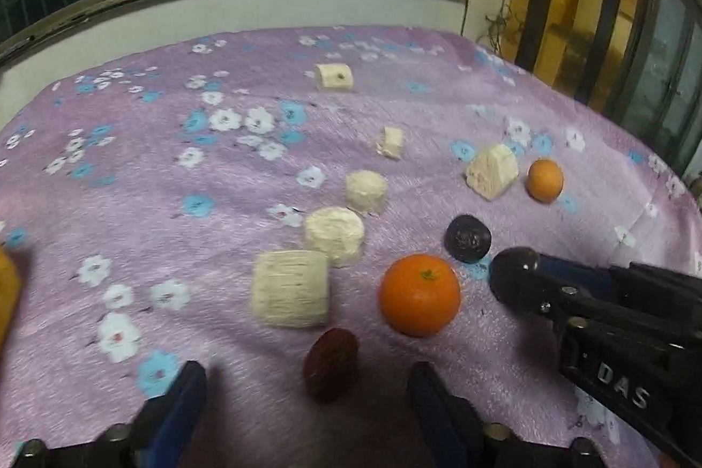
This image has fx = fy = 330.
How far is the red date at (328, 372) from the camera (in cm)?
12.0
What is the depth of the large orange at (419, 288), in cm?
12.8
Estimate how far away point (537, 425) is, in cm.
10.4
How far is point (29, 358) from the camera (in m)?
0.120
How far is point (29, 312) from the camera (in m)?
0.136
